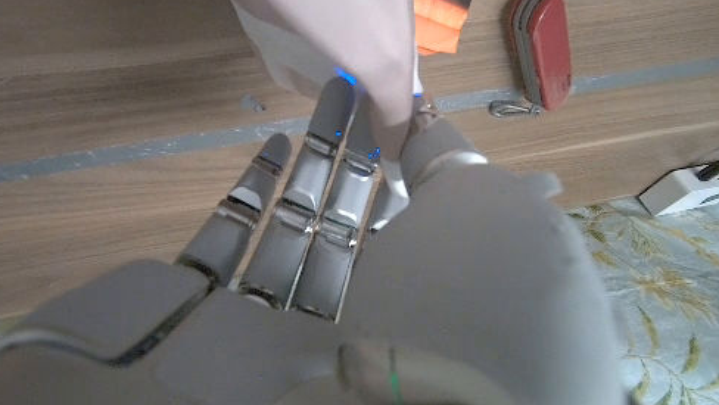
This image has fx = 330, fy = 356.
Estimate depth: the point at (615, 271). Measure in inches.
Roughly 20.2 in.
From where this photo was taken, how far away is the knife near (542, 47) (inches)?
10.9 in.
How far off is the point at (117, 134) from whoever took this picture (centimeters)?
I'd estimate 26.5 cm.
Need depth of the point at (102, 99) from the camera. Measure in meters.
The point at (102, 99) sits about 0.241 m away.
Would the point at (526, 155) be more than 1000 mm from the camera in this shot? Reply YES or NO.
NO
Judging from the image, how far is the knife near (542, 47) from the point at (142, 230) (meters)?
approx 0.423 m
